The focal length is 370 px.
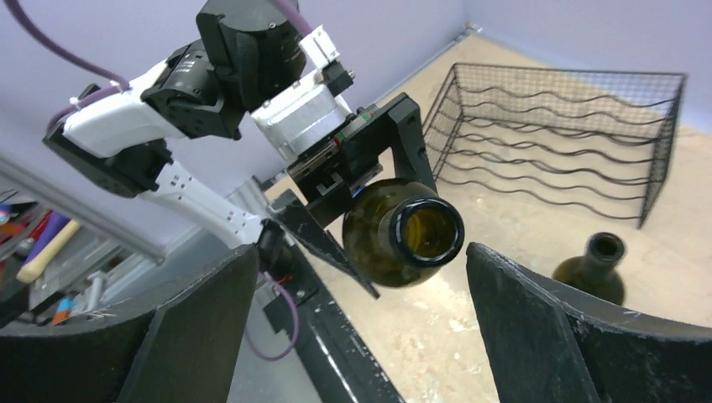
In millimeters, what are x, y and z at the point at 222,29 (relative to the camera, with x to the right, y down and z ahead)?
(-95, -120, 245)

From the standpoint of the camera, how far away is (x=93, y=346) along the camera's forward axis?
0.205 ft

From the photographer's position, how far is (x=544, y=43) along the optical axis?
2.788 ft

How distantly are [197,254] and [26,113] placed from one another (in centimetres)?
42.2

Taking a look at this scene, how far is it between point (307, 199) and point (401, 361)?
42.2 cm

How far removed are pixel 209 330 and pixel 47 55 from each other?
725 millimetres

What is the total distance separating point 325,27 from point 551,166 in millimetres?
570

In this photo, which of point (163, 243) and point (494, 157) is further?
point (163, 243)

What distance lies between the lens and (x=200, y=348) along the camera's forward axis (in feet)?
0.324

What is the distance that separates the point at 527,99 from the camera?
0.805 meters

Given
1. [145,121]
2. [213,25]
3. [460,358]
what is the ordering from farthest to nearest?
[460,358], [145,121], [213,25]

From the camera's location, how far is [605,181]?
25.65 inches

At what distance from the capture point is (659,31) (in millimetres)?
631

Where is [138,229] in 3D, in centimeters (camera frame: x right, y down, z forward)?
(-53.2, 5.5, 85.7)

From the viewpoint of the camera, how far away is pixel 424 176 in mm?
293

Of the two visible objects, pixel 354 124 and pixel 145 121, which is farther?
pixel 145 121

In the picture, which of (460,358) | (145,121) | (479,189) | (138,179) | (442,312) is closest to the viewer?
(145,121)

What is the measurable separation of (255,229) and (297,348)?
0.759ft

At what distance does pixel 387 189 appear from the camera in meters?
0.264

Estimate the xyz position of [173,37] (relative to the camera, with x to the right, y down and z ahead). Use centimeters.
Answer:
(-35.0, -31.3, 66.8)

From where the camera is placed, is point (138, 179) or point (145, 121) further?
point (138, 179)

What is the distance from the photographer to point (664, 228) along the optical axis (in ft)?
1.904

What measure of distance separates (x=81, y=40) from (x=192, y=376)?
28.75 inches
